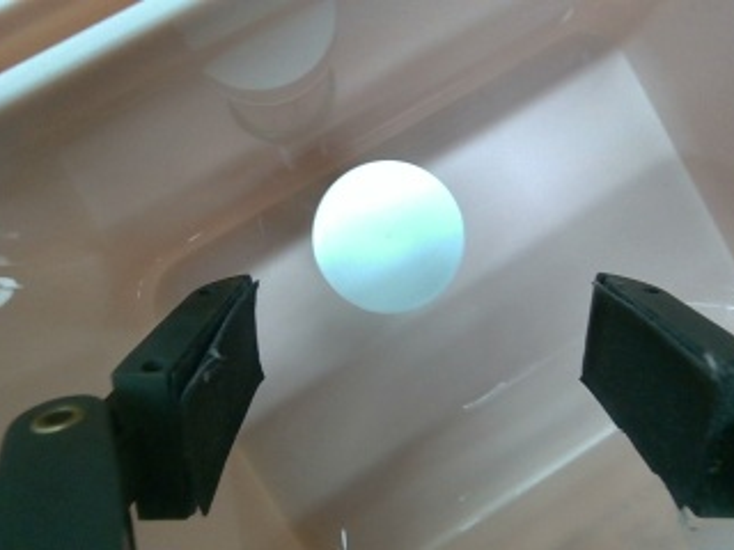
Quick one: depth of the white ball near [388, 234]?
a) 13.1 cm
b) 19.8 cm

a)

Estimate the real-world distance between the white ball near [388, 234] and the box near [597, 173].
a) 15.5 cm
b) 10.7 cm
c) 22.5 cm
d) 7.4 cm

b)

Let me know the depth of the box near [597, 173].
a) 74.5 cm
b) 37.8 cm
c) 19.1 cm
d) 147.0 cm

c)

In the actual world, the point at [336, 134] is how far from the point at [625, 200]?
a) 21.1 cm
b) 11.5 cm
c) 6.3 cm

b)

distance camera the point at [689, 241]
a) 10.7 cm
b) 19.6 cm

b)

How far does the point at [441, 147] lie from the point of view of this shot?
a) 9.4 cm
b) 18.5 cm

b)

what is distance of the point at [572, 156] to the camera
a) 86.7 cm
b) 31.5 cm
c) 52.3 cm
d) 19.0 cm

d)

What's the depth to the point at [625, 200]?
a) 11.6 cm
b) 19.3 cm
c) 32.1 cm

b)

